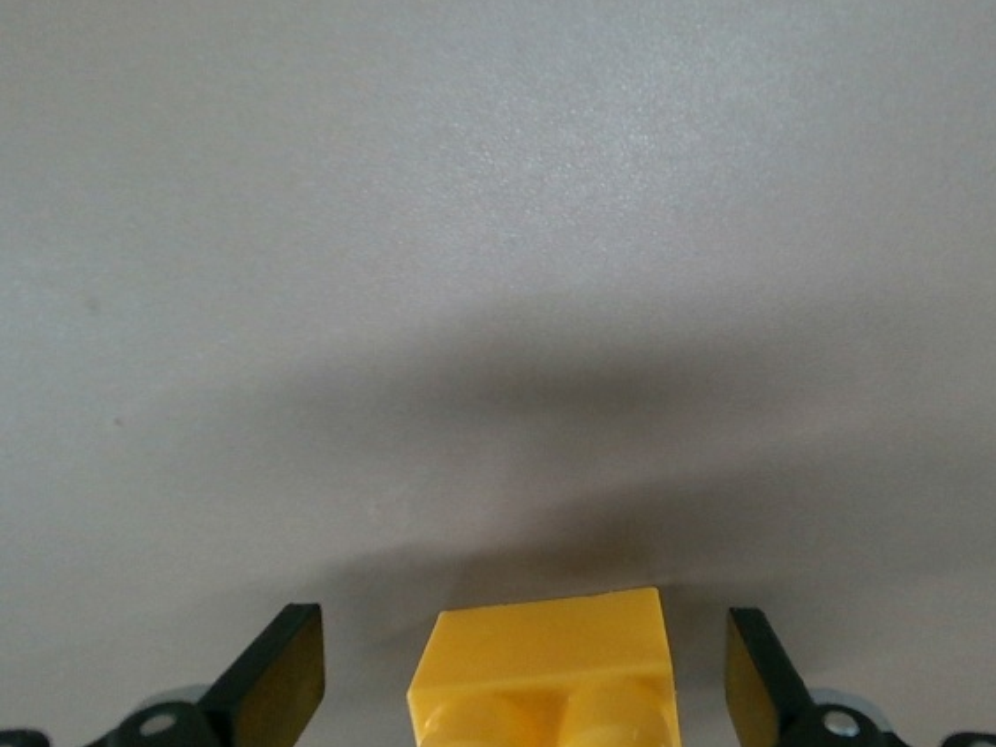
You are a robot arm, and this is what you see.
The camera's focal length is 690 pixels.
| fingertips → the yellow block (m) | 0.015 |
